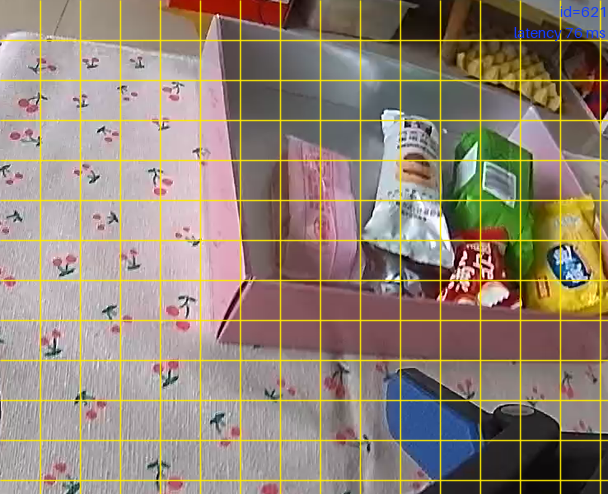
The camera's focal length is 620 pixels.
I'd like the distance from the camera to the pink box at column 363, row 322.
258 mm
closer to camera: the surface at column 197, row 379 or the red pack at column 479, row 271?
the surface at column 197, row 379
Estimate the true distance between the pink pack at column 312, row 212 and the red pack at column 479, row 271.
88 mm
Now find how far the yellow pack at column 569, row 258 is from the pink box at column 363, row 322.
157 mm
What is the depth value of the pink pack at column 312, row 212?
285 mm
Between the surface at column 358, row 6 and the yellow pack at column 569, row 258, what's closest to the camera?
the yellow pack at column 569, row 258
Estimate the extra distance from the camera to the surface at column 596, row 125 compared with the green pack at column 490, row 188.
1045 mm
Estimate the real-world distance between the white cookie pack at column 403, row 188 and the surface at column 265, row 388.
124 mm
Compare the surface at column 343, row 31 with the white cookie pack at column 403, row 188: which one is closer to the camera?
the white cookie pack at column 403, row 188
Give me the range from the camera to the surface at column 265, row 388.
248 mm
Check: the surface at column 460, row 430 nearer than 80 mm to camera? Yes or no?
no
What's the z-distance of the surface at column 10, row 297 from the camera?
232 mm
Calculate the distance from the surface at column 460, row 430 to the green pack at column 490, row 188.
243 mm
